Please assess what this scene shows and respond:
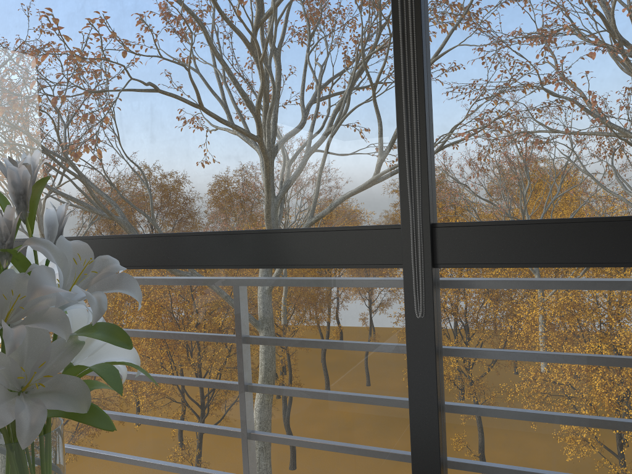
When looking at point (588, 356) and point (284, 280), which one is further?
point (284, 280)

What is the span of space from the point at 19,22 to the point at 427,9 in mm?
3171

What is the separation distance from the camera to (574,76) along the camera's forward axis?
2.71 metres

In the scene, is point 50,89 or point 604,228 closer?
point 604,228

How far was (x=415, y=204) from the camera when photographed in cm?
113

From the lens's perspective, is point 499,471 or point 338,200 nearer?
point 499,471

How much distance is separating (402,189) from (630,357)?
11.1 feet

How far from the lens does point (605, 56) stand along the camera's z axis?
2.58 metres

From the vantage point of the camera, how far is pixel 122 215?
41.1ft

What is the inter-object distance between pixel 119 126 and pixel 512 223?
3.08 m

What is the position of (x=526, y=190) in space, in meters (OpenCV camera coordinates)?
(11.77, -2.30, 30.64)

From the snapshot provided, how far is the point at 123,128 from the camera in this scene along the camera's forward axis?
3.54 m

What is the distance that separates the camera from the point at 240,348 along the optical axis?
4.93 m

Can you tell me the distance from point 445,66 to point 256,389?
3.13m

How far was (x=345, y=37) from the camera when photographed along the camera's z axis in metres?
3.20

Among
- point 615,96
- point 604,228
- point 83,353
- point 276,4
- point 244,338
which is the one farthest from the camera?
point 276,4

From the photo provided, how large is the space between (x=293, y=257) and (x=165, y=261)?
375 mm

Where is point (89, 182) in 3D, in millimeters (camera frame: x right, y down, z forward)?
(-5464, -1172, 13219)

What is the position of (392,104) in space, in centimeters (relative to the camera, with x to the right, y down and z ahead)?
(43, -72, 310)

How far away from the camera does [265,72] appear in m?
13.1

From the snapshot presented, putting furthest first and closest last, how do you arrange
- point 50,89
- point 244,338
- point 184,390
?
1. point 184,390
2. point 244,338
3. point 50,89

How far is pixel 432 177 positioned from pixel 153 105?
240cm

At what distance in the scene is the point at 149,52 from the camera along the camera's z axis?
11.6 feet
